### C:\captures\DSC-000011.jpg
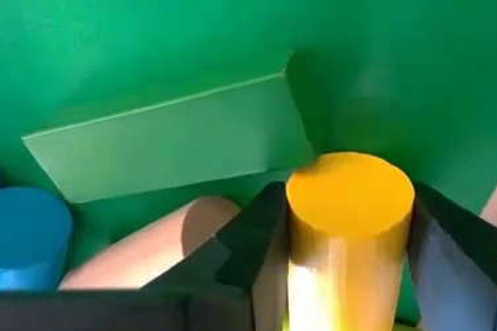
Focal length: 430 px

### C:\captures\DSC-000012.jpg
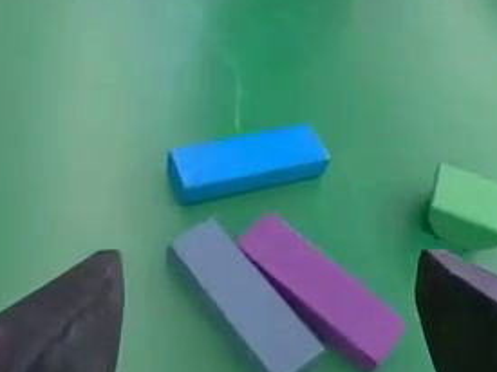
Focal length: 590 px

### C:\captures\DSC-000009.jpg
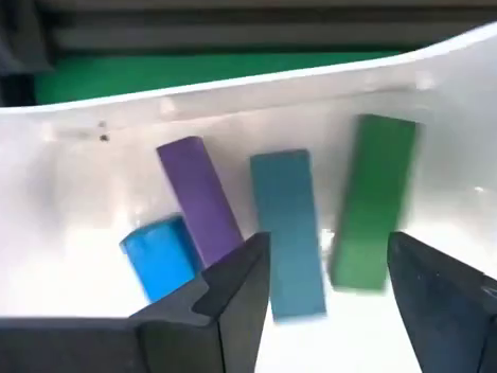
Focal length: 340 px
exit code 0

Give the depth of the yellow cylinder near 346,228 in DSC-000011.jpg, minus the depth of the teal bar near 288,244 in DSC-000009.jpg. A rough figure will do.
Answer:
-0.06m
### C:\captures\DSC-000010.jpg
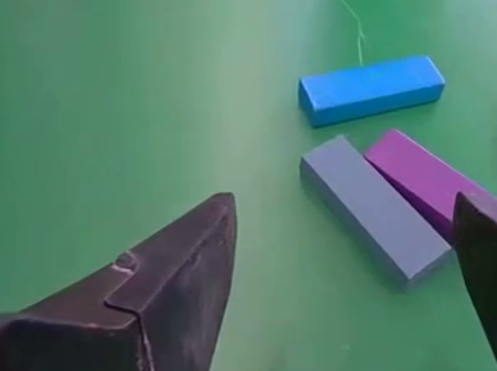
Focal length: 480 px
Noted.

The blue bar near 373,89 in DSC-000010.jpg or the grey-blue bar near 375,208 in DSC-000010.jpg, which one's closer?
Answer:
The grey-blue bar
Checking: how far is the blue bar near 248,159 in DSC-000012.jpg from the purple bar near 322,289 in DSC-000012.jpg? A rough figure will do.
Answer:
0.07m
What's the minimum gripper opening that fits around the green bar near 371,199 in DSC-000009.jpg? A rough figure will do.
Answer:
0.03m
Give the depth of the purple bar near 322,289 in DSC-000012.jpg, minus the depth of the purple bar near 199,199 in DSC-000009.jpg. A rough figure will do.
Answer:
0.11m
